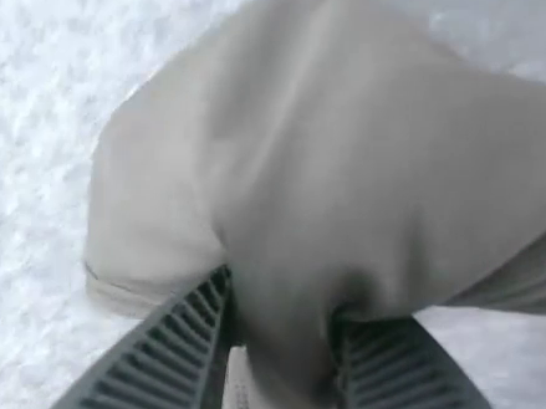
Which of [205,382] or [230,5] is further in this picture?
[230,5]

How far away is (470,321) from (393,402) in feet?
0.472

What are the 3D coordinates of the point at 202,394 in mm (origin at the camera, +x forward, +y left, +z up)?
(93, 11, -30)

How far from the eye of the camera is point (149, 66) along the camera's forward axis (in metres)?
0.244

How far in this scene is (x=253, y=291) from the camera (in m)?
0.128

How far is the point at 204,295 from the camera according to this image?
12.1cm

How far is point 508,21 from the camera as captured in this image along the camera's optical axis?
0.692 feet

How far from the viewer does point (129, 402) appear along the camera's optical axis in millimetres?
90

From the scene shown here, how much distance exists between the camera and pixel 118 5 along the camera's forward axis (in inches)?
9.65

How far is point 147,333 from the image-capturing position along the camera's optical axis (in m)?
0.105

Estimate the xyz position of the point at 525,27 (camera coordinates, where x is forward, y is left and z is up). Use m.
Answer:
(0.210, -0.098, 0.069)

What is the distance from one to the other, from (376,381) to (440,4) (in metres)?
0.171

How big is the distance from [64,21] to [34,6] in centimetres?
1.6

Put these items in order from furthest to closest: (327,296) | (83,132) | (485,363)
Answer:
(83,132), (485,363), (327,296)

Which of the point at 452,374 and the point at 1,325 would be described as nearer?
the point at 452,374

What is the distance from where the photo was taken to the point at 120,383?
93mm

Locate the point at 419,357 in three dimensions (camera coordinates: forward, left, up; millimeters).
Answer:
(98, -26, -27)

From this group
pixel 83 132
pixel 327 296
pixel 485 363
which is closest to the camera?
pixel 327 296

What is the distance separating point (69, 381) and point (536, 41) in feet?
0.797

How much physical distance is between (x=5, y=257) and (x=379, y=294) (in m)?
0.203

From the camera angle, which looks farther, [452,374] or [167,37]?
[167,37]

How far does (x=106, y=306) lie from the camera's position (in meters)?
0.248
